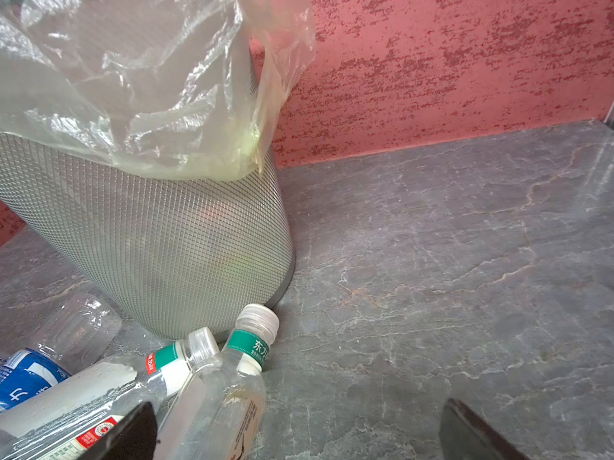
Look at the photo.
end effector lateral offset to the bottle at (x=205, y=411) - Left: 7.9 centimetres.
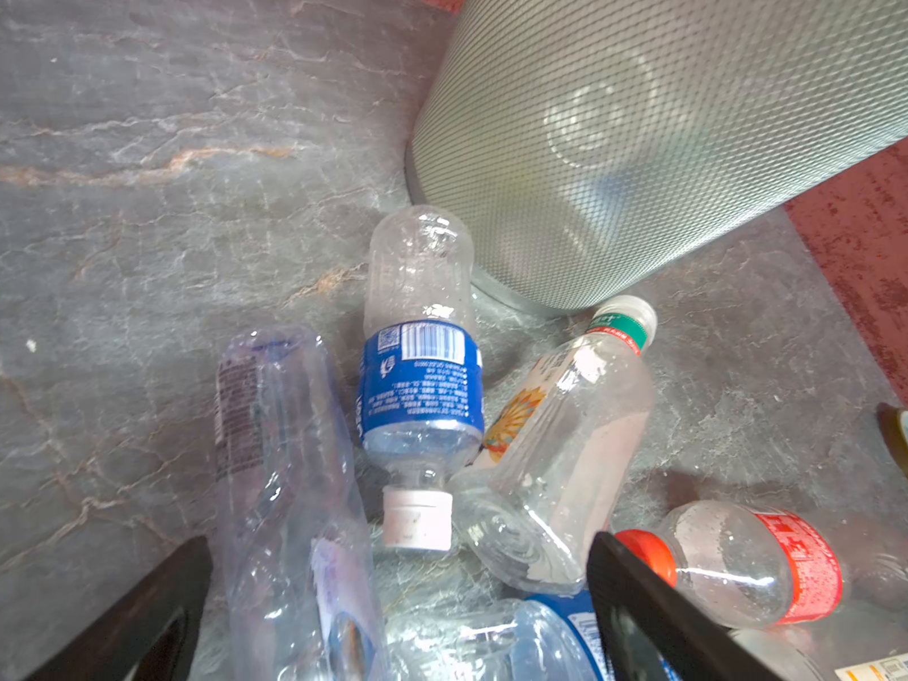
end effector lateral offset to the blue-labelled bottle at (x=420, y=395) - Right: 1.1 centimetres.
